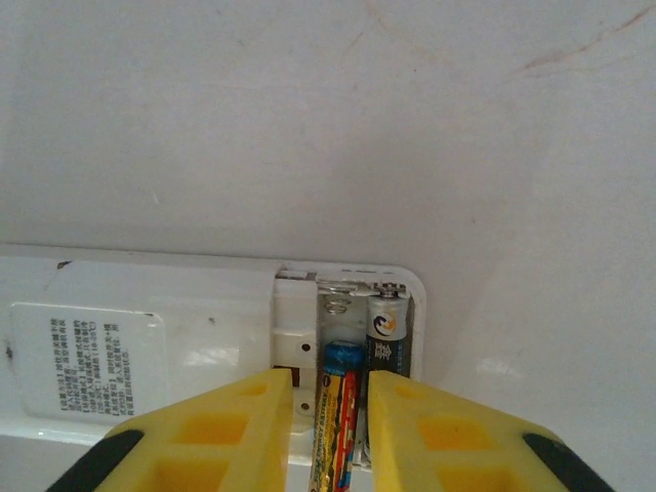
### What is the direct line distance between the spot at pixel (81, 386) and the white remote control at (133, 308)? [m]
0.027 metres or so.

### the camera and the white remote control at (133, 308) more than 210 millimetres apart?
Nope

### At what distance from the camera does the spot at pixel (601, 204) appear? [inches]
Approximately 3.7 inches.

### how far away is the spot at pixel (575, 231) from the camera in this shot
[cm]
Looks like 9.5 centimetres.

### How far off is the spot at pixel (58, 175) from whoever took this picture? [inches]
I'd say 4.4 inches.

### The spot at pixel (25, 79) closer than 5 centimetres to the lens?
Nope

